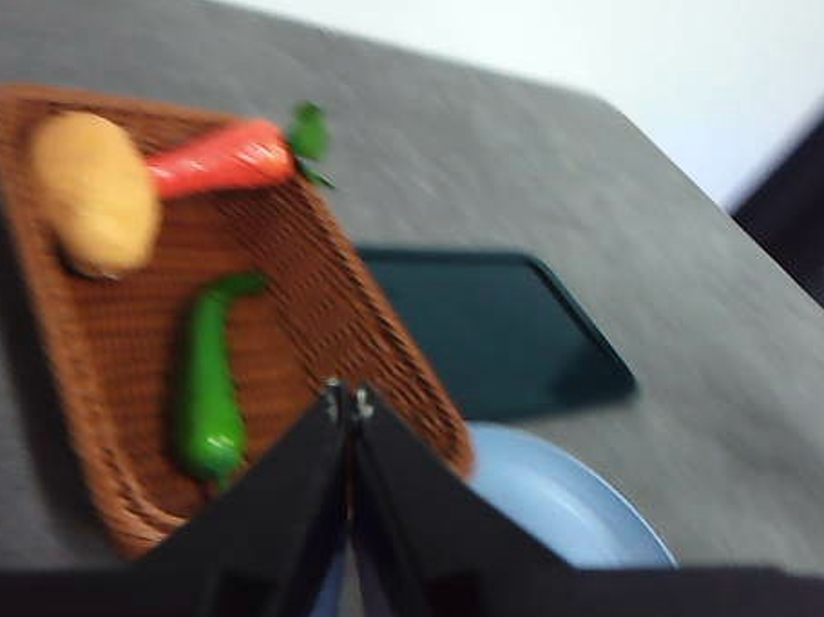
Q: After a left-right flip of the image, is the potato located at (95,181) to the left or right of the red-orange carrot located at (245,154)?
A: right
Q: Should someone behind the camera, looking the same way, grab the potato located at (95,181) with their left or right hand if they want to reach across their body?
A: right
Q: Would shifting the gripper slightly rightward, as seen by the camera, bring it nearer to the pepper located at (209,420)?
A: no
